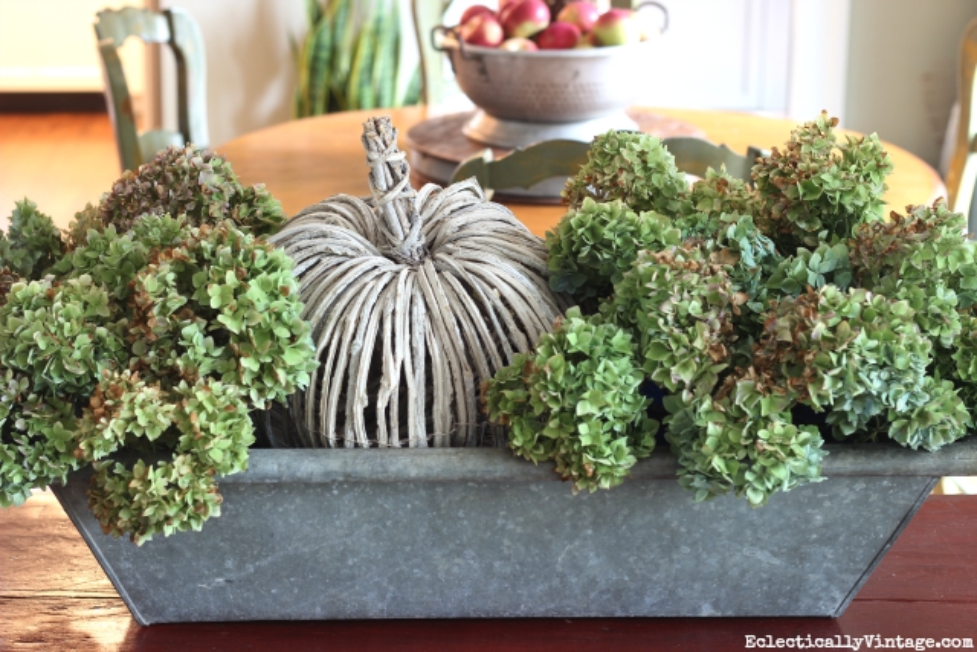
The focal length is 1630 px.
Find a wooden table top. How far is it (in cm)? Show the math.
Location: (344, 162)
Opposite edges: (222, 150), (936, 174)
Size in pixels = √((936 − 222)² + (174 − 150)²) = 714 px
True size ≈ 115.1 cm
Depth = focal length × true size ÷ size in pixels = 1630 × 115.1 ÷ 714 = 262.8 cm
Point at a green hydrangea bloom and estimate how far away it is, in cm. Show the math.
Location: (190, 193)
Opposite edges: (112, 187), (277, 200)
Size in pixels = √((277 − 112)² + (200 − 187)²) = 166 px
True size ≈ 14.4 cm
Depth = focal length × true size ÷ size in pixels = 1630 × 14.4 ÷ 166 = 141.4 cm
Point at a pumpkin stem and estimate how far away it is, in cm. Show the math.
Location: (393, 193)
Opposite edges: (374, 118), (411, 263)
Size in pixels = √((411 − 374)² + (263 − 118)²) = 150 px
True size ≈ 12.2 cm
Depth = focal length × true size ÷ size in pixels = 1630 × 12.2 ÷ 150 = 132.6 cm
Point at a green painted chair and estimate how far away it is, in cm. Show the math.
Location: (576, 156)
Opposite edges: (454, 171), (762, 153)
Size in pixels = √((762 − 454)² + (171 − 153)²) = 309 px
True size ≈ 39.2 cm
Depth = focal length × true size ÷ size in pixels = 1630 × 39.2 ÷ 309 = 206.8 cm
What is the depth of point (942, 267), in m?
1.240
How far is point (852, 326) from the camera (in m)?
1.191
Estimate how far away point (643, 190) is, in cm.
140.0
